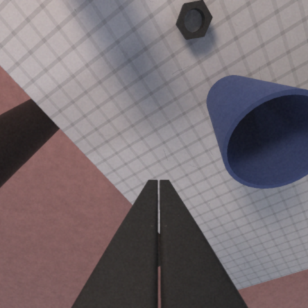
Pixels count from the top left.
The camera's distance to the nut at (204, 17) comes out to 169 millimeters.
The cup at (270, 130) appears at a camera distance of 178 millimeters.
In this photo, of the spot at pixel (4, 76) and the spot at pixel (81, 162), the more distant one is the spot at pixel (81, 162).
